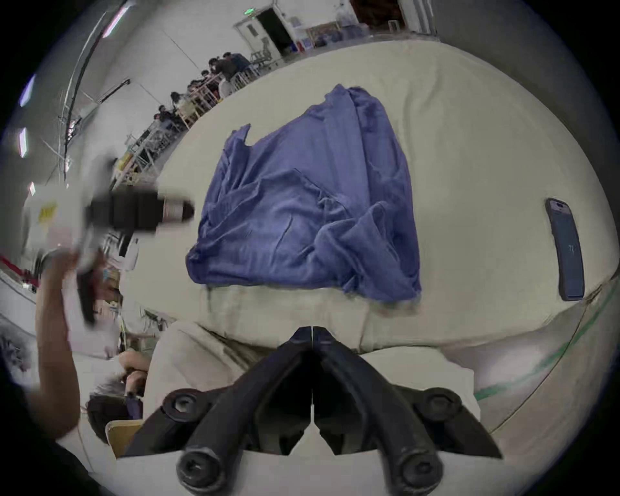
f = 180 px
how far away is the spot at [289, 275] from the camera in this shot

23.2 cm

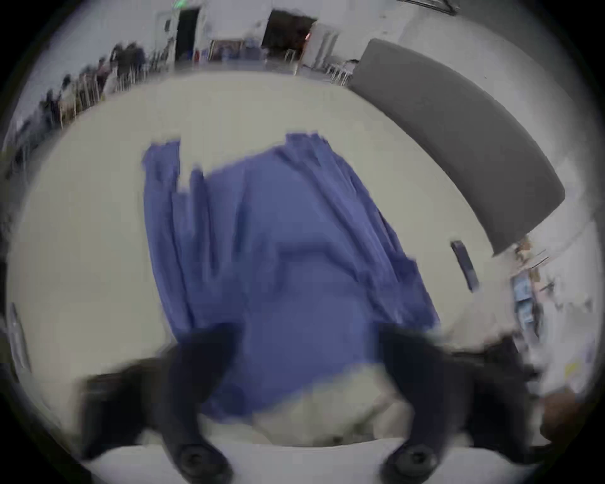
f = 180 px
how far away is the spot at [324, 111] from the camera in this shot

57.2 cm

